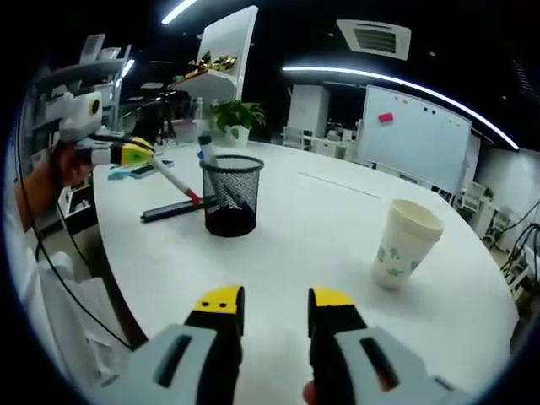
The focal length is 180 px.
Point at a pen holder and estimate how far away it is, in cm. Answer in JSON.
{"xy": [231, 181], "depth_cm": 20.5}
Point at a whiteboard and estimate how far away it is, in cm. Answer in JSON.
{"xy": [423, 143], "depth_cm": 89.0}
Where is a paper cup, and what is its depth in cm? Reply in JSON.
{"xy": [413, 229], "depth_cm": 13.2}
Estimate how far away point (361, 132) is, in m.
1.150
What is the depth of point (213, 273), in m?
0.174
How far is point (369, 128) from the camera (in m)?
1.102
